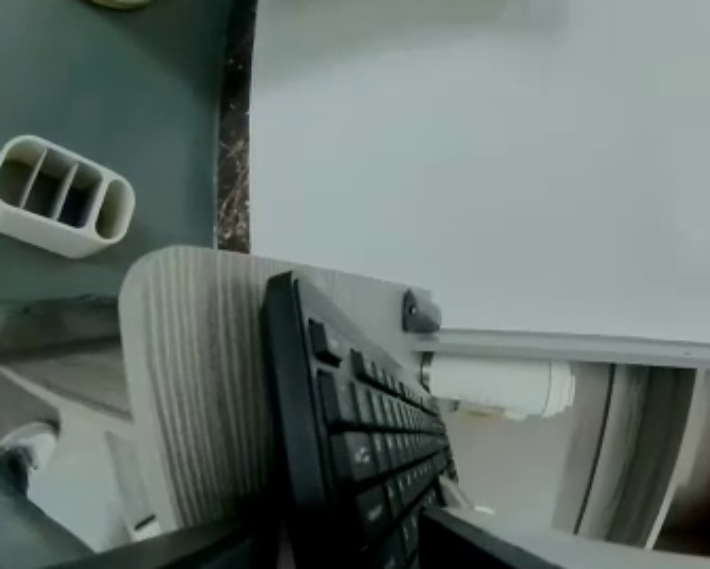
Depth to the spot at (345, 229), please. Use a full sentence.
Relative to the camera, the spot at (345, 229) sits at a depth of 52.3 centimeters.

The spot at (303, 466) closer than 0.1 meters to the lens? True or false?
True.

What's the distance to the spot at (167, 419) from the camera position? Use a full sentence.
Measured from the camera, the spot at (167, 419) is 7.6 centimeters away.

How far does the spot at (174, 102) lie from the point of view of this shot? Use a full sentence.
The depth of the spot at (174, 102) is 47.9 centimeters.

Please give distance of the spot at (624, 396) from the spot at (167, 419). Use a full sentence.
The real-world distance between the spot at (624, 396) and the spot at (167, 419) is approximately 52.5 centimeters.

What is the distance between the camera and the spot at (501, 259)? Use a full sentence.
The spot at (501, 259) has a depth from the camera of 44.2 centimeters.

